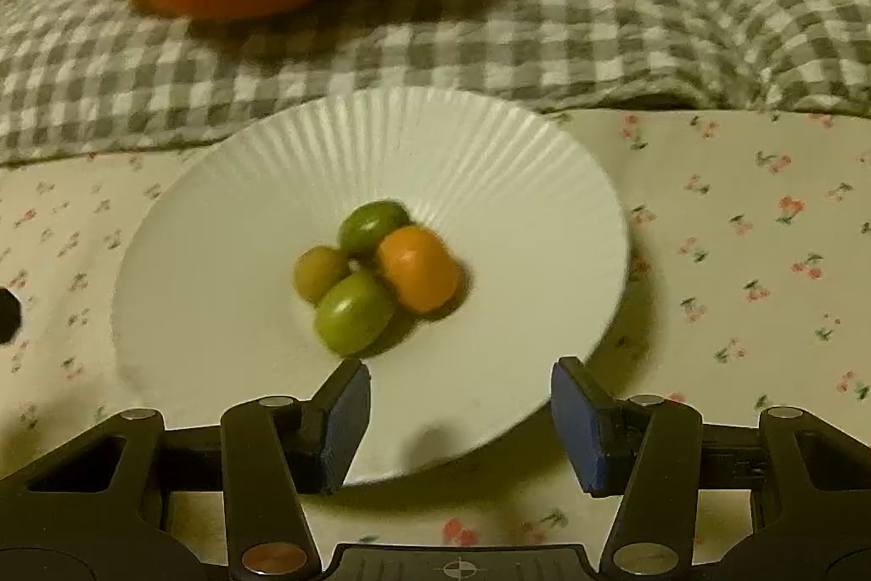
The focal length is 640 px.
After a quarter turn to the left, which edge would the white ribbed plate near (208,318) be closer to, the top or bottom?

bottom

Bucketing x into two bins where bin 0 is the left half, which does the part of the white ribbed plate near (208,318) fall in, column 0 or column 1?

column 0

